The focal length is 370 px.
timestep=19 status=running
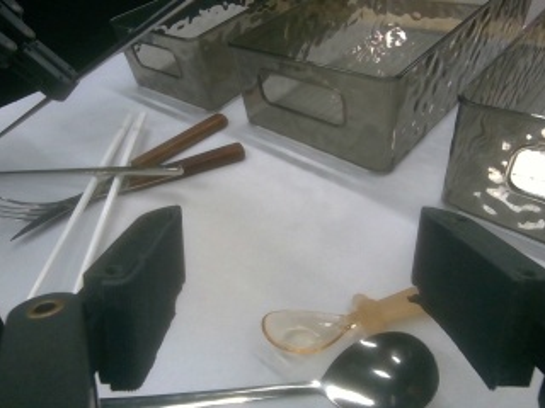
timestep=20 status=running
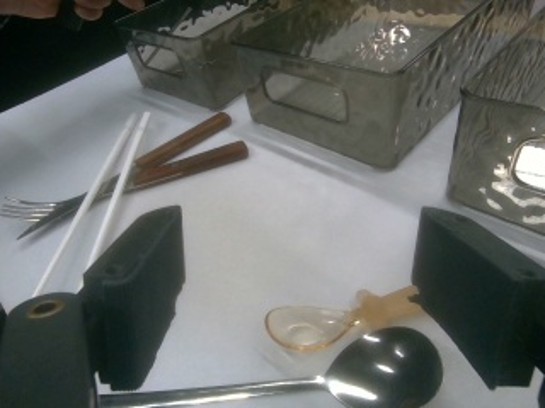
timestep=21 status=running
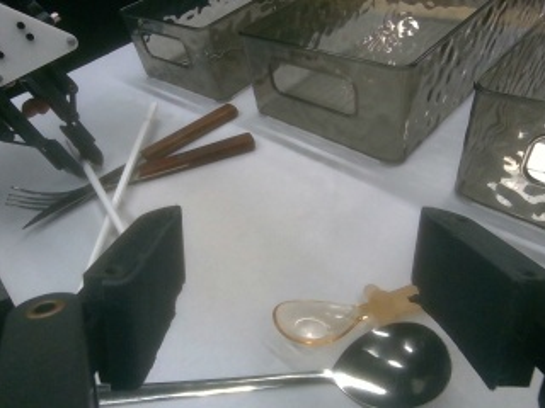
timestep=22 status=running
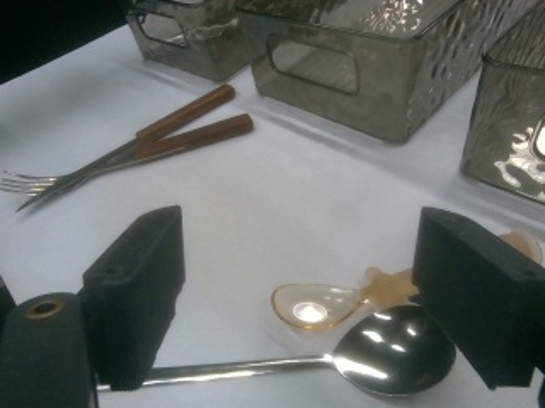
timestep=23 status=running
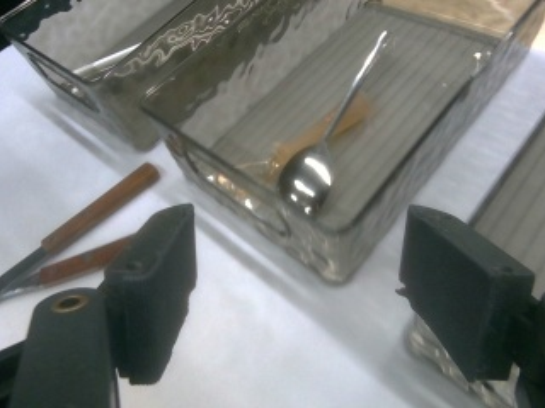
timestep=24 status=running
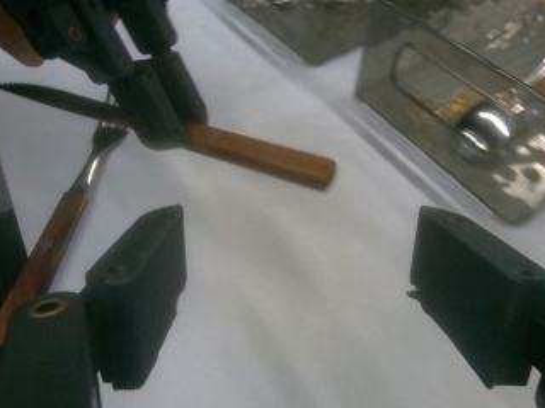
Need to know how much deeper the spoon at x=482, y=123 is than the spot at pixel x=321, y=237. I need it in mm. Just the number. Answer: 41
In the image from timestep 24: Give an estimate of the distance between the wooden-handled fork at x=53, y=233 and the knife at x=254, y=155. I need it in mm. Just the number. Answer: 124
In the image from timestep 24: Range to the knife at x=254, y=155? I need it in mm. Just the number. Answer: 175
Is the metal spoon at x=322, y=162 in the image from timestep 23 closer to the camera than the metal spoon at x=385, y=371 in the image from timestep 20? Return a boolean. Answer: false
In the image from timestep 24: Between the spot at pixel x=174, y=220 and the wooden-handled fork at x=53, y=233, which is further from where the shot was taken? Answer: wooden-handled fork at x=53, y=233
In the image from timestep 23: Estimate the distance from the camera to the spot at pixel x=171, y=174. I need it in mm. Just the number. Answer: 288
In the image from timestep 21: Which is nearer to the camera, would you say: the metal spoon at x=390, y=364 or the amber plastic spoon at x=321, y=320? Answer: metal spoon
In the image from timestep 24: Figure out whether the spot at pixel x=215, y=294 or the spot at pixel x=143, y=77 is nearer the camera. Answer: spot at pixel x=143, y=77
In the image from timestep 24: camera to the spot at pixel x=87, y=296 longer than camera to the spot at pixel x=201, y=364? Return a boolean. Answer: false
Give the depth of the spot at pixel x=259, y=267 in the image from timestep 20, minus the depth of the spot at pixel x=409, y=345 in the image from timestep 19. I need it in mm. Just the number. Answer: 72
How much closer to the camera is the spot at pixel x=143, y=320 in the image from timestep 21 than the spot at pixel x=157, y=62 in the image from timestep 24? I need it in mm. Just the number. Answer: 107
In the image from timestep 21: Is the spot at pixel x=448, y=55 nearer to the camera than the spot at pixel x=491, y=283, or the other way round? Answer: spot at pixel x=491, y=283
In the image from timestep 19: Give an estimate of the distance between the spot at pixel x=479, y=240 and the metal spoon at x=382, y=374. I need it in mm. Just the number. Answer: 96
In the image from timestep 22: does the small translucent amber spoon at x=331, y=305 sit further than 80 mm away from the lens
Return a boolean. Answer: true
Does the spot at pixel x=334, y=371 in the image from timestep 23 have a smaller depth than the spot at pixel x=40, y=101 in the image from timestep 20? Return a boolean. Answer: true
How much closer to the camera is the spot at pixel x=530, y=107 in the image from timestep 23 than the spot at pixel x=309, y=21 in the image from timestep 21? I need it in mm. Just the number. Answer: 82
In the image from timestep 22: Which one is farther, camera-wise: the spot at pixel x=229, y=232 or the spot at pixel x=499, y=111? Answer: spot at pixel x=229, y=232
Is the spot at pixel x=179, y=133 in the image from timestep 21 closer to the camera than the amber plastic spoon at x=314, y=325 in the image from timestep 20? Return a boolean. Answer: false
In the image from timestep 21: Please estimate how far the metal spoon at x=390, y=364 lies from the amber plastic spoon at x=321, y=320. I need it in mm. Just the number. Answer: 48
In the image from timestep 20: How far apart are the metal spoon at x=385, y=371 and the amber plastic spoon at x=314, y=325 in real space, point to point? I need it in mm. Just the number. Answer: 50
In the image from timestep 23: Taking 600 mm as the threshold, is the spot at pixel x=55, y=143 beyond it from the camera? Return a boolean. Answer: false
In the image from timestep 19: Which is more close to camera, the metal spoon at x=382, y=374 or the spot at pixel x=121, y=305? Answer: spot at pixel x=121, y=305
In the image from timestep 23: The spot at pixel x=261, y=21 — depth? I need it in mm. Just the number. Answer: 266
